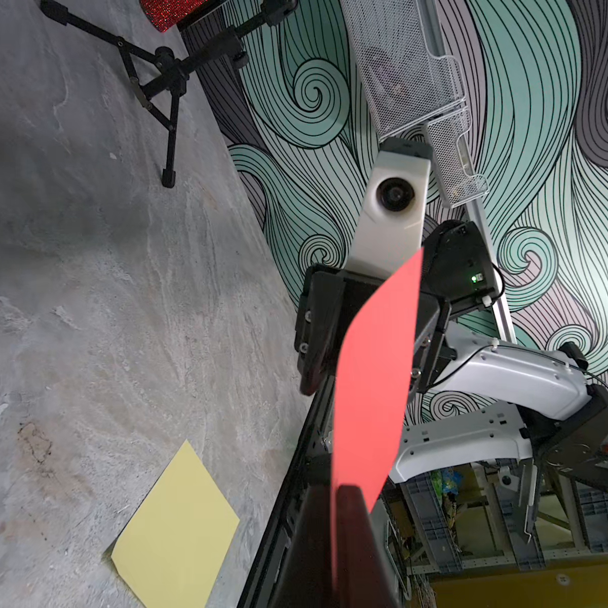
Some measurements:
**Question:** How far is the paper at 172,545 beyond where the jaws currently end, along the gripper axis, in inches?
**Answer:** 5.0

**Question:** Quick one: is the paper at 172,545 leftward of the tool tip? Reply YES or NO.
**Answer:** YES

